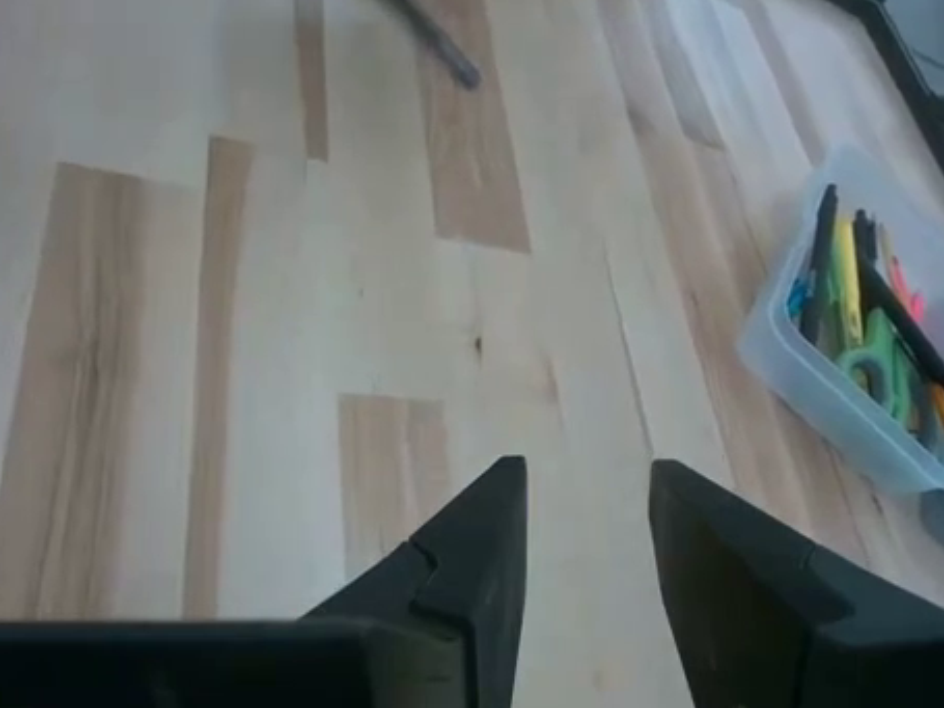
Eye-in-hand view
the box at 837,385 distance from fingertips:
24.9 cm.
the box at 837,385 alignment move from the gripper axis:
Right: 13.6 cm, then down: 6.3 cm.
